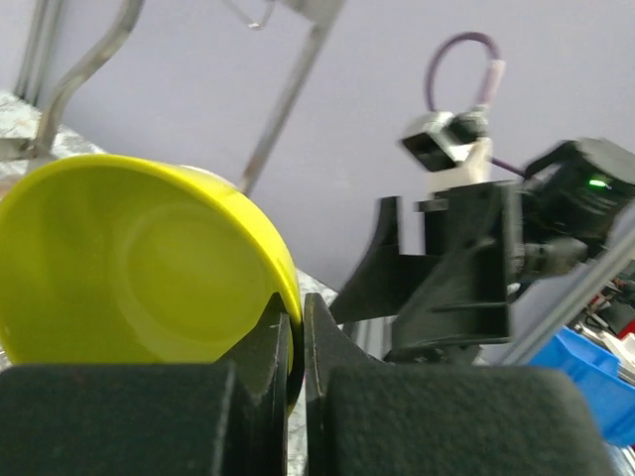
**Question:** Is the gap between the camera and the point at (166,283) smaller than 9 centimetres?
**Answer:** No

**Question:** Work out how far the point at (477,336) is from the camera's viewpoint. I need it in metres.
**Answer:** 0.263

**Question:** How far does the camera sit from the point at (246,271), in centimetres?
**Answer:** 16.6

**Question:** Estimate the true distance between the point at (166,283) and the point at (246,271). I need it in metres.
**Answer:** 0.037

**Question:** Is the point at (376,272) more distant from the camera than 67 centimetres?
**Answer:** No

